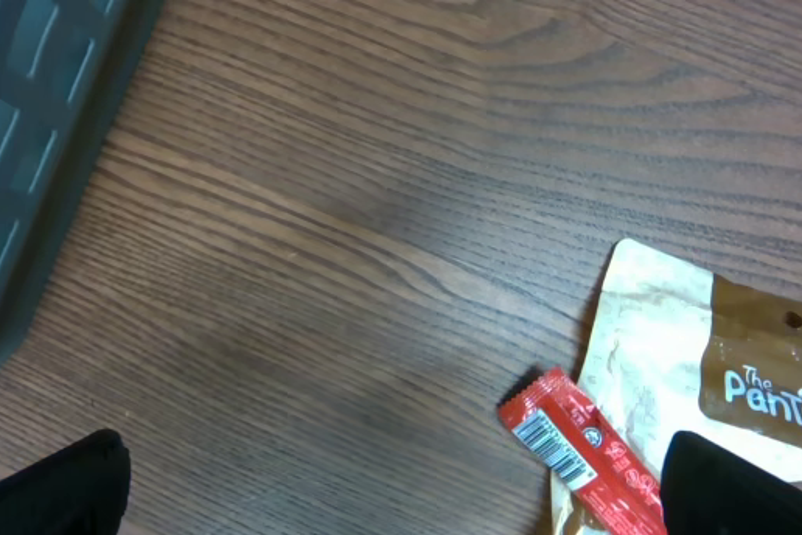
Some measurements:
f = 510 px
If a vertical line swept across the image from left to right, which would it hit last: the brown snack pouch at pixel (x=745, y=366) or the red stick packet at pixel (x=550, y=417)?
The brown snack pouch
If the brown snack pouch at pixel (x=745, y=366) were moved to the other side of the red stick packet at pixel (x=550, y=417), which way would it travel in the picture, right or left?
Left
